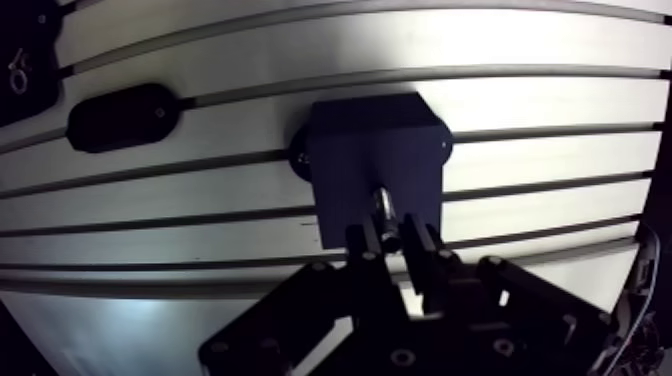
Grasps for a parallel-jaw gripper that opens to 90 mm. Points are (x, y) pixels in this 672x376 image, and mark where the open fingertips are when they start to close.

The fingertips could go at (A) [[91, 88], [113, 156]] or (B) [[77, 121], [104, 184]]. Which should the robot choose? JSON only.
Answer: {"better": "A", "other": "finger_hits_object"}

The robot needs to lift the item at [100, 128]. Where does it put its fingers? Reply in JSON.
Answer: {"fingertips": [[74, 91], [132, 158]]}

